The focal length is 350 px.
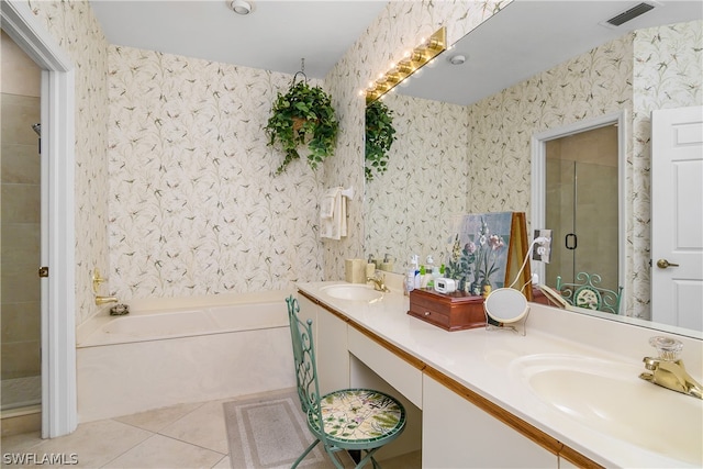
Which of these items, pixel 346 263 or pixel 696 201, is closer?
pixel 696 201

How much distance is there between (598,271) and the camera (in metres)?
1.10

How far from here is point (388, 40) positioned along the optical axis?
7.43 feet

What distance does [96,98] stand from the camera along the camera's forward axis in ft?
8.07

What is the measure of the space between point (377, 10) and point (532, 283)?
201cm

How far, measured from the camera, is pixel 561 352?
1.03 meters

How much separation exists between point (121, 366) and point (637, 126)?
9.01 feet

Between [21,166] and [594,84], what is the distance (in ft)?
11.1

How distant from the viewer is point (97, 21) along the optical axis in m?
2.43

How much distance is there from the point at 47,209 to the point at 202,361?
1270mm

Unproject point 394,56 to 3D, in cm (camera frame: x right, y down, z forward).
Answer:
(27, -112, 219)

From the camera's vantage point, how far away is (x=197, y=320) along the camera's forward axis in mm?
2820

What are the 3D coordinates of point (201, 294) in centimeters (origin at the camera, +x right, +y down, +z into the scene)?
(-131, 53, 306)

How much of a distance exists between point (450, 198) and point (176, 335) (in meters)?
1.93

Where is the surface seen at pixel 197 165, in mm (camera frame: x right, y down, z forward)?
(-1338, -600, 3031)

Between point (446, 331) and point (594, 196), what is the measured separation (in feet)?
2.13

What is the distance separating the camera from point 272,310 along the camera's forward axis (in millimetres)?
3064

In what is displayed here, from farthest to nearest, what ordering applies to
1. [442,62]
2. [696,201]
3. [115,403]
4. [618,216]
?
[115,403] > [442,62] > [618,216] > [696,201]

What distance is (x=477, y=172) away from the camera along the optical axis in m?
1.57

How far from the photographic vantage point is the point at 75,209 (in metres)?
2.02

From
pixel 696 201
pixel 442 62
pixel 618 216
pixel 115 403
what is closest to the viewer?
pixel 696 201

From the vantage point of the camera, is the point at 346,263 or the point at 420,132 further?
the point at 346,263

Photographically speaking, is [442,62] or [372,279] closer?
[442,62]
